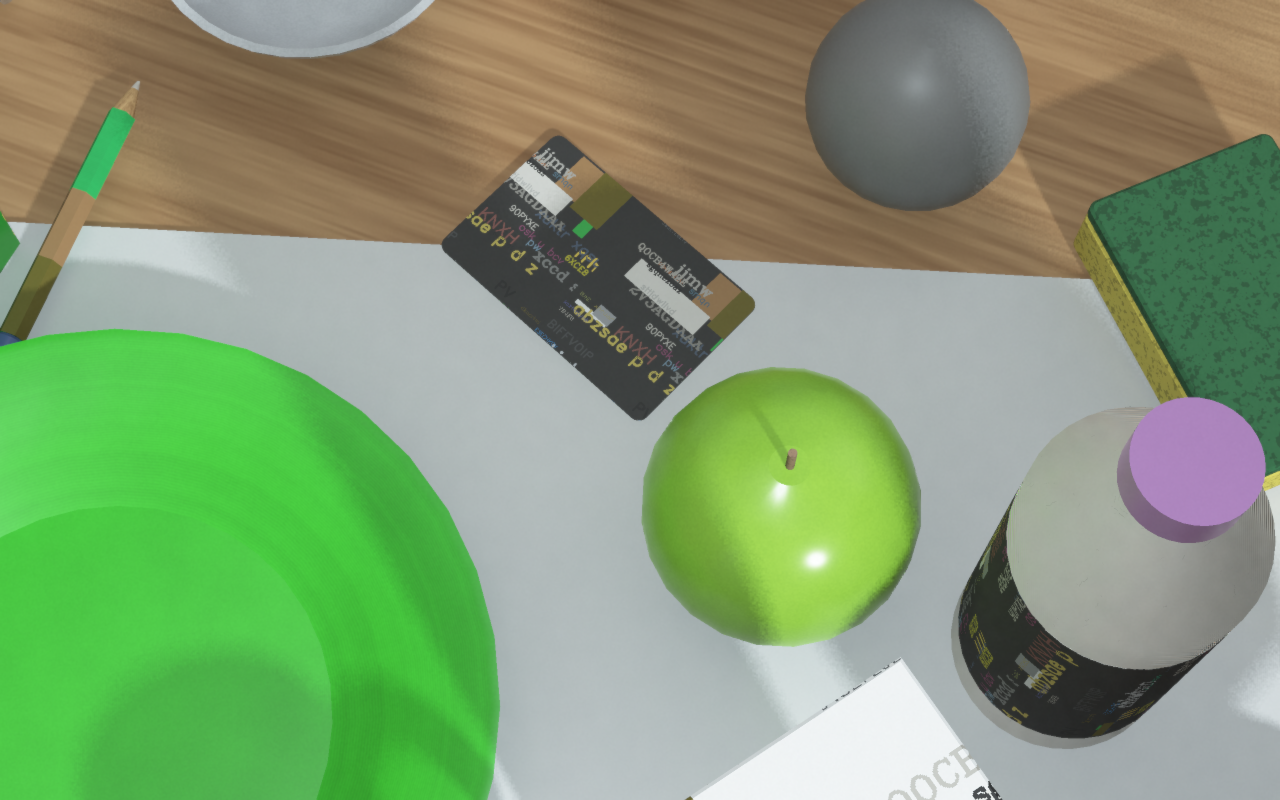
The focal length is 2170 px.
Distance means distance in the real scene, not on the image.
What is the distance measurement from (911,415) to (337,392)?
174 mm

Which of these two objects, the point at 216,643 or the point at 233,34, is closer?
the point at 216,643

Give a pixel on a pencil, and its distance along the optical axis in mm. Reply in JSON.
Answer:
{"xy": [69, 220], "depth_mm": 667}

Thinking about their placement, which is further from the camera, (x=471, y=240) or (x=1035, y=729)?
(x=471, y=240)

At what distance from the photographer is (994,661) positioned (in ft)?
1.917

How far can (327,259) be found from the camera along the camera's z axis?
673mm

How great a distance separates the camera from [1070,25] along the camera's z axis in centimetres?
70.6

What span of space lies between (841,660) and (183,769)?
0.624 ft

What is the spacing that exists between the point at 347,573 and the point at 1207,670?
0.822ft

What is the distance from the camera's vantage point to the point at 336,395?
0.633m

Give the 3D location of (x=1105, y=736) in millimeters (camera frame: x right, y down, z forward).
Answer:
(131, 95, 612)

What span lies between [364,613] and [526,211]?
13.9cm

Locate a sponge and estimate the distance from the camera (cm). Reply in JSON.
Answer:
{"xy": [1199, 281], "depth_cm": 64.2}

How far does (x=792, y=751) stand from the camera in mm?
423

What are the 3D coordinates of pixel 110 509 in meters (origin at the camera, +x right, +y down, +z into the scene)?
(-0.156, 0.032, 0.640)

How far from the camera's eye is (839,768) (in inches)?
16.62

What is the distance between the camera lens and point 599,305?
0.667 m

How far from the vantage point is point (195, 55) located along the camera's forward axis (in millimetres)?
700

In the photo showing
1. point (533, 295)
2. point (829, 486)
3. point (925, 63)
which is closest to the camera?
point (829, 486)
